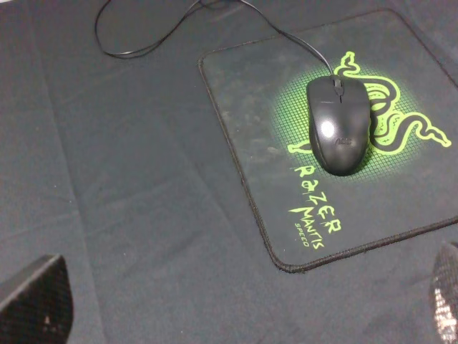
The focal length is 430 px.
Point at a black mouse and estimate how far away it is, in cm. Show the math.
Pixel: (339, 104)
Endpoints: (309, 126), (369, 123)
Size in the image = sqrt((369 - 309)**2 + (126 - 123)**2) = 60 px
Physical size ~ 5.3 cm
Depth = focal length * physical size / size in the image = 430 * 5.3 / 60 = 38.0 cm
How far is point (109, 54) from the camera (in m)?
0.508
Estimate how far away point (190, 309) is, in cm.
34.8
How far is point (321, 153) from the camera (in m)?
0.394
